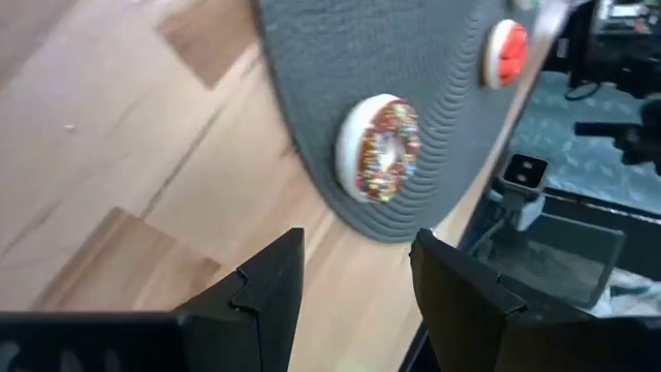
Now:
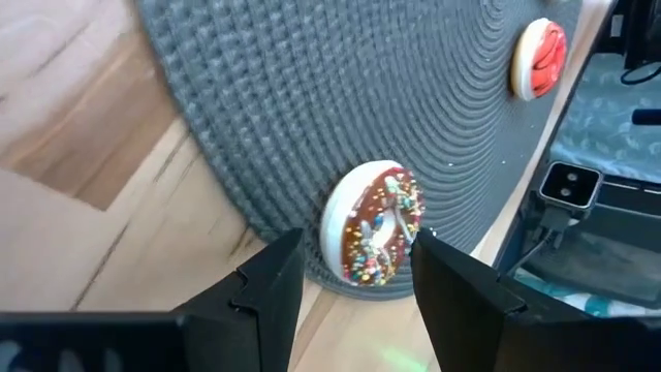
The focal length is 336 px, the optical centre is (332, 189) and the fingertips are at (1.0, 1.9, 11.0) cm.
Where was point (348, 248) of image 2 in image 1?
[363, 155]
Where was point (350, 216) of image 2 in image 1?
[367, 128]
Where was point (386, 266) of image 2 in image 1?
[389, 184]
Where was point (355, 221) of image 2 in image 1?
[371, 132]
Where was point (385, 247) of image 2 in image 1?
[388, 169]
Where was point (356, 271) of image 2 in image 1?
[368, 178]
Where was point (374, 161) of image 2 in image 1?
[383, 94]
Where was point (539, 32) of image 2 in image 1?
[507, 29]
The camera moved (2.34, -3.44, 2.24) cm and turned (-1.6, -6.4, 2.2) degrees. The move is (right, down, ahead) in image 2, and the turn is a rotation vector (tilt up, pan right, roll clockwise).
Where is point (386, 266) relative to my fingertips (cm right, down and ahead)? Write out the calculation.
In image 1: (389, 184)
Lens distortion: small
With the camera's turn undone = (389, 184) rotated by (1.6, 6.4, -2.2) degrees = (428, 171)
Parallax in y = 171 − 266 = -95 px
Pixels from centre = 171 − 189 = -18 px
Depth = (focal length × move down − pixels from centre × move ahead) / parallax = (336 × (-3.44) − (-18) × 2.24) / (-95) = (-1155.84 − (-40.32)) / (-95) = -1115.52 / (-95) = 11.7 cm
Right of the camera = (x − centre x) × depth / focal length = (386 − 332) × 11.7 / 336 = 1.9 cm
Down from the camera = (y − centre y) × depth / focal length = (266 − 189) × 11.7 / 336 = 2.7 cm
Offset = (right, down, depth) − fingertips = (1.9, 2.7, 11.7) − (1.0, 1.9, 11.0) = (0.9, 0.8, 0.7) cm
Would closing now pinch that exact spot? maybe
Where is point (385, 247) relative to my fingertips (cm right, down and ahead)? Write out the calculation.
In image 1: (388, 169)
Lens distortion: small
With the camera's turn undone = (388, 169) rotated by (1.6, 6.4, -2.2) degrees = (427, 156)
Parallax in y = 156 − 247 = -91 px
Pixels from centre = 156 − 189 = -33 px
Depth = (focal length × move down − pixels from centre × move ahead) / parallax = (336 × (-3.44) − (-33) × 2.24) / (-91) = (-1155.84 − (-73.92)) / (-91) = -1081.92 / (-91) = 11.9 cm
Right of the camera = (x − centre x) × depth / focal length = (385 − 332) × 11.9 / 336 = 1.9 cm
Down from the camera = (y − centre y) × depth / focal length = (247 − 189) × 11.9 / 336 = 2.1 cm
Offset = (right, down, depth) − fingertips = (1.9, 2.1, 11.9) − (1.0, 1.9, 11.0) = (0.9, 0.2, 0.9) cm
Would closing now pinch that exact spot? maybe
